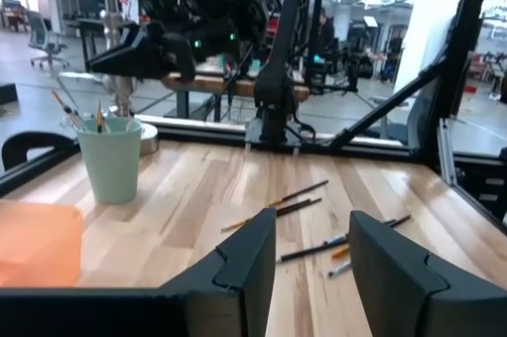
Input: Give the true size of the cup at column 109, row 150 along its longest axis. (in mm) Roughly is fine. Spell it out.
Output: One hundred twenty-five millimetres
